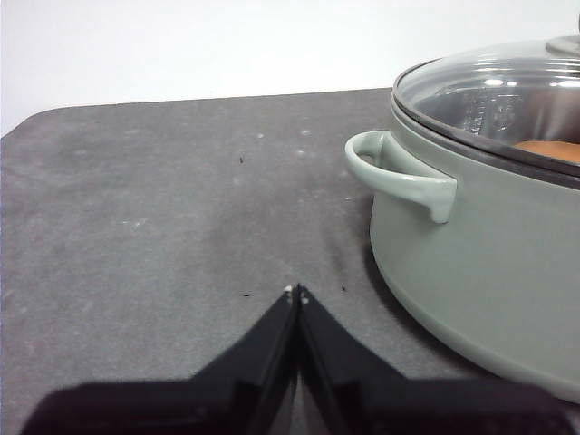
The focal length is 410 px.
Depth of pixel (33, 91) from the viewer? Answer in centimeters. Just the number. 70.3
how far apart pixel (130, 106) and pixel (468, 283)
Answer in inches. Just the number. 26.1
